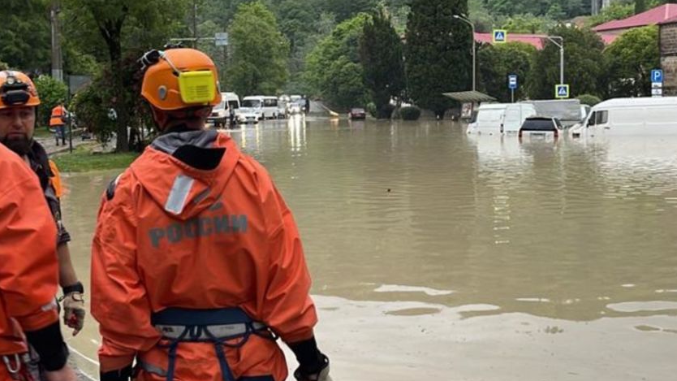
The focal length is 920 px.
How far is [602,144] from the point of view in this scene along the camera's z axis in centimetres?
3538

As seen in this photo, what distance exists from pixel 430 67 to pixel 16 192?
74.8 metres

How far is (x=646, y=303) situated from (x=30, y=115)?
252 inches

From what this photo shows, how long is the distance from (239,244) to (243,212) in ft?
0.35

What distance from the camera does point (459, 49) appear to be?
76203 millimetres

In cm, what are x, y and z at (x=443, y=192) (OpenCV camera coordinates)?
(216, 3, 1903)

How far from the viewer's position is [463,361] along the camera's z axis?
284 inches

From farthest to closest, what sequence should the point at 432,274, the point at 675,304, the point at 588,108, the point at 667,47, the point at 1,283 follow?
the point at 667,47
the point at 588,108
the point at 432,274
the point at 675,304
the point at 1,283

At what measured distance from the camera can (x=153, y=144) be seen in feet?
10.4

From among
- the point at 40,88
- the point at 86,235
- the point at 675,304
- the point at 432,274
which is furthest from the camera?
the point at 40,88

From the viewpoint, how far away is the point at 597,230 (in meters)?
13.5

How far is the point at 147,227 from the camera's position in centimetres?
302

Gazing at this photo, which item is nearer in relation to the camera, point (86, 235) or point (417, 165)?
point (86, 235)

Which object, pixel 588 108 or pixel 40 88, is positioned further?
pixel 588 108

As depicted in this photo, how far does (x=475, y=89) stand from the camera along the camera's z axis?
74.3 metres

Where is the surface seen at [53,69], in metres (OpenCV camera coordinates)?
(-11.78, -5.00, 38.12)

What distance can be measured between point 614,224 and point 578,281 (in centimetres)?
435

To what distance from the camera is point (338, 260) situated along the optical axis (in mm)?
11585

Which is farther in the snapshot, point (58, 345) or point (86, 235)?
point (86, 235)

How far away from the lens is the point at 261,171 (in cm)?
328

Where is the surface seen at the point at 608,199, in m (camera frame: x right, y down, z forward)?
(5.05, 0.17, 17.28)

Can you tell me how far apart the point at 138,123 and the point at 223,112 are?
108ft

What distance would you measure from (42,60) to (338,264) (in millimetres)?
44312
